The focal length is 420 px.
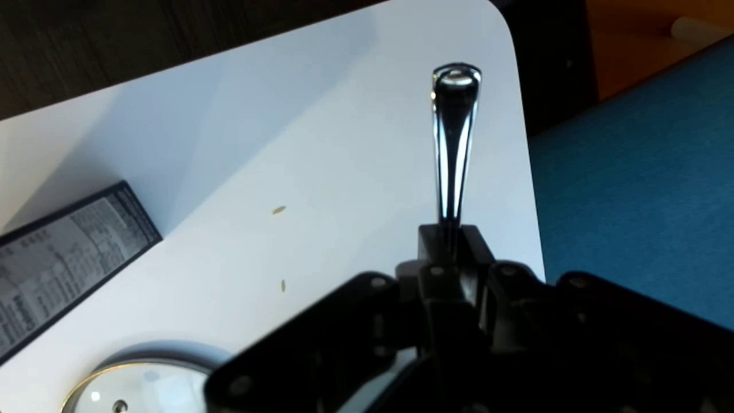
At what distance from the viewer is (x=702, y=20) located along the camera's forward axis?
0.765 m

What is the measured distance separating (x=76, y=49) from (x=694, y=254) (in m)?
1.050

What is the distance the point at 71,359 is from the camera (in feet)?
0.992

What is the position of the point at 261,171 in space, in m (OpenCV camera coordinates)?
(-0.065, -0.022, 0.254)

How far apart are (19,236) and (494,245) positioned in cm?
24.4

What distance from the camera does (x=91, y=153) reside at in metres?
0.252

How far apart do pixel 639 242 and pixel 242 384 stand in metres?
0.467

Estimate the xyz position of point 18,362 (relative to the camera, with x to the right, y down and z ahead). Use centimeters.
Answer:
(-25.4, 11.2, 30.5)

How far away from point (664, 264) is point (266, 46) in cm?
44.7

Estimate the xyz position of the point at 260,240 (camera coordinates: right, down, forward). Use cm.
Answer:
(-7.0, 2.1, 26.9)

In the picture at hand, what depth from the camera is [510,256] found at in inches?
10.49

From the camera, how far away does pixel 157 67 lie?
826 millimetres

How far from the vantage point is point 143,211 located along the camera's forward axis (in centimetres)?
26.0

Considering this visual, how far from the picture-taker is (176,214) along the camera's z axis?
26.4 cm

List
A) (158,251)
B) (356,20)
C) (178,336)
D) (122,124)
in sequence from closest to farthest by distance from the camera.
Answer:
1. (356,20)
2. (122,124)
3. (158,251)
4. (178,336)

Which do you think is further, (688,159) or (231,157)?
(688,159)

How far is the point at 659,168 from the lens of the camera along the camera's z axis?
42.6cm

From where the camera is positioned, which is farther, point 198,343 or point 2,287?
point 198,343

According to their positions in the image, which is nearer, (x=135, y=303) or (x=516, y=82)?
(x=516, y=82)

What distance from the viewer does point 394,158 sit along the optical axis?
0.249 m

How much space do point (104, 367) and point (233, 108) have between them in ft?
0.685

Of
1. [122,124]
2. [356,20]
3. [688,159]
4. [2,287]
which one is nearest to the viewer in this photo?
[2,287]

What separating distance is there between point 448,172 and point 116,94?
200 millimetres
